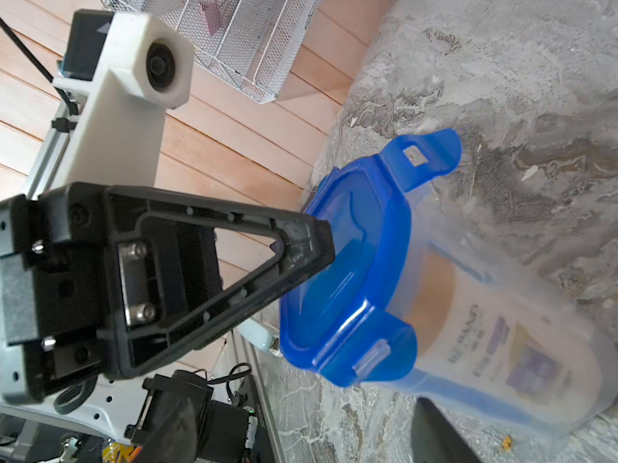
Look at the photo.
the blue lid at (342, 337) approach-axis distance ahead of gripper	1.1 inches.
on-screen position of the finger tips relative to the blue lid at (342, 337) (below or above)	Below.
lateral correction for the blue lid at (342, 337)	Right 0.4 inches.
